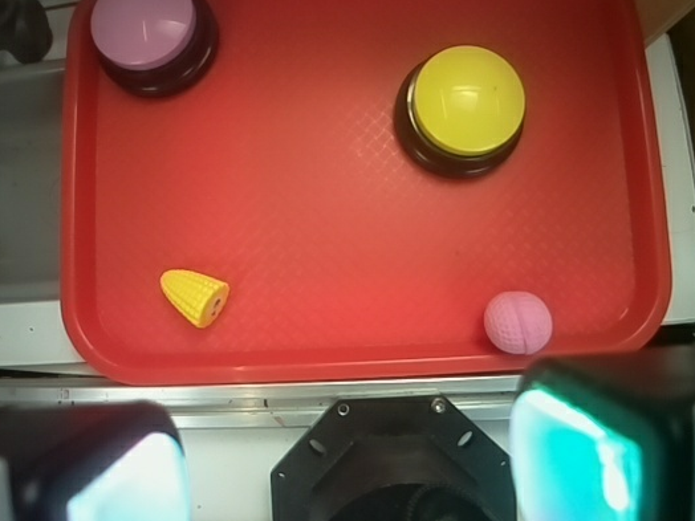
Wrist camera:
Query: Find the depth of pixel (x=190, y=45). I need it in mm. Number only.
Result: 291
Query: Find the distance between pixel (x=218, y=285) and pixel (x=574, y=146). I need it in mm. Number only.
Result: 262
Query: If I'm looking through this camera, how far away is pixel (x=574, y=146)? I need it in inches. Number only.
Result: 11.9
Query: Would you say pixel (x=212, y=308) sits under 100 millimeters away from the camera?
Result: No
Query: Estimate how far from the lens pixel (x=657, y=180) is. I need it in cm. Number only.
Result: 28.9
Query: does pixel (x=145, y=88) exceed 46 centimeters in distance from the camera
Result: No
